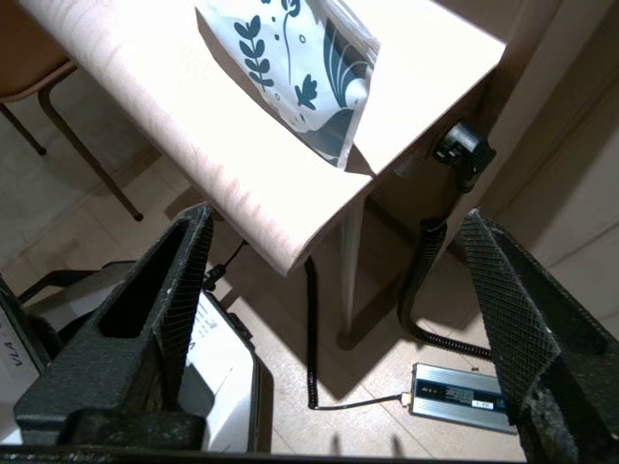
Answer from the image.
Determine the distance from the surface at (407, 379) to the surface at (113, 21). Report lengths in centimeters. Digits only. 87.7
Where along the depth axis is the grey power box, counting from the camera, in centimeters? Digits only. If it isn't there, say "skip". 91.1
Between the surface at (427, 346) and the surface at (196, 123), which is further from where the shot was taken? surface at (427, 346)
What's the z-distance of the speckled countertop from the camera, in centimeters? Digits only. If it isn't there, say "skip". skip
